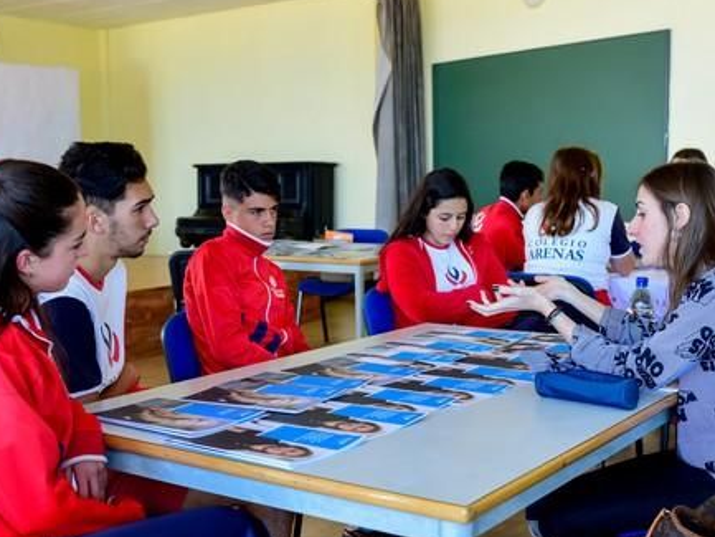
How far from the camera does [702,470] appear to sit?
1.76 metres

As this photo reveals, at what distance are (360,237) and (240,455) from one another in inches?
184

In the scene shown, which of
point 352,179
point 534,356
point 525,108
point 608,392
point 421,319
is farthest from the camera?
point 352,179

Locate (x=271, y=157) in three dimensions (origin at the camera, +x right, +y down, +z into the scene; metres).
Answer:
(-0.79, -1.01, 8.49)

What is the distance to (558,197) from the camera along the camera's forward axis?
393 centimetres

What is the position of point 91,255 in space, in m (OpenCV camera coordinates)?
(-0.58, -0.03, 2.00)

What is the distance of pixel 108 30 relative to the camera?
9.87 meters

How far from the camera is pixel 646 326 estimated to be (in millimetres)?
2176

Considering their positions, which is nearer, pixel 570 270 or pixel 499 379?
pixel 499 379

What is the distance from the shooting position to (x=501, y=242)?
4602 millimetres

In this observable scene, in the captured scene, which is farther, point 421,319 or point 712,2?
point 712,2

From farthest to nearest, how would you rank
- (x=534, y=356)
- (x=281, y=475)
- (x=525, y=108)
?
(x=525, y=108) → (x=534, y=356) → (x=281, y=475)

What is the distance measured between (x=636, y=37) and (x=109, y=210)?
4618 millimetres

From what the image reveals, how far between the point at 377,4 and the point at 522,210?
2972 mm

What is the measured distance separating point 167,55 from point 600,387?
8353 millimetres

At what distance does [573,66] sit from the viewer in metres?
6.21

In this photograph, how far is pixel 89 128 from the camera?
997 centimetres

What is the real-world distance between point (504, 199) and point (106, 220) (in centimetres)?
298

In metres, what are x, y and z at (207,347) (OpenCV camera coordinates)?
(-0.39, 0.20, 2.37)

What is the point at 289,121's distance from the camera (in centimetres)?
832

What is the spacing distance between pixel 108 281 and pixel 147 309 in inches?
176

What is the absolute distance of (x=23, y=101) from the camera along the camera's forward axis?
882 cm

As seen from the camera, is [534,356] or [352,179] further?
[352,179]
